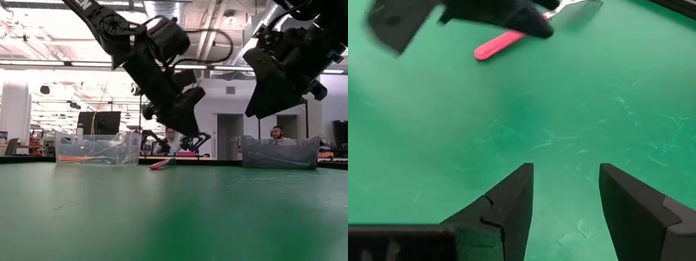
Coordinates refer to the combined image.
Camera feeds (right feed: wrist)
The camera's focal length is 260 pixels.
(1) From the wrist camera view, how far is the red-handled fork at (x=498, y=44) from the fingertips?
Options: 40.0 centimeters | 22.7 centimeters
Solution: 22.7 centimeters
